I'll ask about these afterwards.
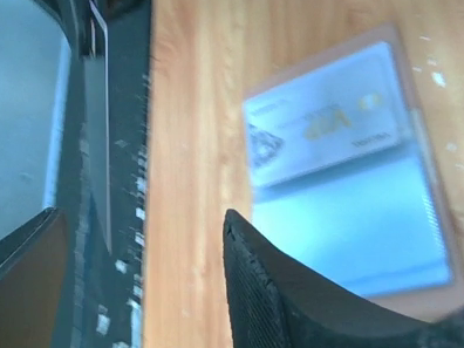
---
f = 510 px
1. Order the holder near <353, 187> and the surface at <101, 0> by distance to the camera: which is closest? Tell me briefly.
The surface at <101, 0>, by the look of it.
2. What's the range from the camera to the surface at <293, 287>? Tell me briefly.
About 3.6 inches from the camera.
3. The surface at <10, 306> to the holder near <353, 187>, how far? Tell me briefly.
approx 8.3 inches
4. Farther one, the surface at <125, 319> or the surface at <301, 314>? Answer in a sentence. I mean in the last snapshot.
The farther one is the surface at <125, 319>.
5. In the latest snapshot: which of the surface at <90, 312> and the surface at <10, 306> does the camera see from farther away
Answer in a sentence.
The farther one is the surface at <90, 312>.
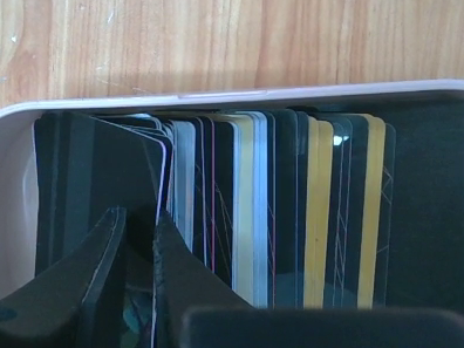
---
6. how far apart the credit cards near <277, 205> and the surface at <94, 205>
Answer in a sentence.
My estimate is 2.3 inches.
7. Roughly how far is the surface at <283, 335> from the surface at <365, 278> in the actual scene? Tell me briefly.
Straight line: 5.5 inches.
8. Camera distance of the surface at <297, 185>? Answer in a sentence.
Its depth is about 6.5 inches.
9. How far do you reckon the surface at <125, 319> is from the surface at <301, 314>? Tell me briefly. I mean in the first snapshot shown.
About 12.1 inches apart.
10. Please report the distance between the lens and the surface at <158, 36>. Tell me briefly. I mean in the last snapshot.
About 7.3 inches.
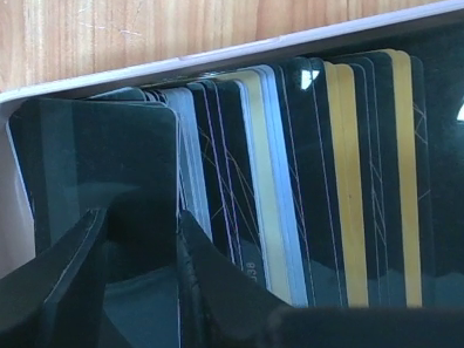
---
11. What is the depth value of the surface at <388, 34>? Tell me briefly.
Depth: 5.5 inches.
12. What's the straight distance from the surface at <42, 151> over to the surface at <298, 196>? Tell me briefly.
Roughly 3.0 inches.
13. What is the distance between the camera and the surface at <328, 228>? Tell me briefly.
Around 6.1 inches.
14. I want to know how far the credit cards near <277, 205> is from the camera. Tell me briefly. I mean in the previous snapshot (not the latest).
Roughly 6.6 inches from the viewpoint.
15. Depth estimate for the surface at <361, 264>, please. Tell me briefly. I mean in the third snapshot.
Somewhere near 6.2 inches.
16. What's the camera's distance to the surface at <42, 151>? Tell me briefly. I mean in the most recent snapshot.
5.6 inches from the camera.
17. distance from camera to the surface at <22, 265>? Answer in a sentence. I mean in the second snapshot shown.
The surface at <22, 265> sits about 7.7 inches away.
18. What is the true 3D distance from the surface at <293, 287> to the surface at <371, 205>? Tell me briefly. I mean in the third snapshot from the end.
Just about 7.2 inches.
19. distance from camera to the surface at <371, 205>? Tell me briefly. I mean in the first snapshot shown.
10.5 inches from the camera.
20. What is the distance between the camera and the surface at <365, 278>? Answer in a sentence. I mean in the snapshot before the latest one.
The surface at <365, 278> sits about 6.6 inches away.
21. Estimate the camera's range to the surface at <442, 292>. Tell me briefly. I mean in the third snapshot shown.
Maybe 6.2 inches.
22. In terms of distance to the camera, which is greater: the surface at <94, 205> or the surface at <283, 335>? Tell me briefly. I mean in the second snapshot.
The surface at <94, 205>.
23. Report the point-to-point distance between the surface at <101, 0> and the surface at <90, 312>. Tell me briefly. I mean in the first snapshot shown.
Around 10.8 inches.
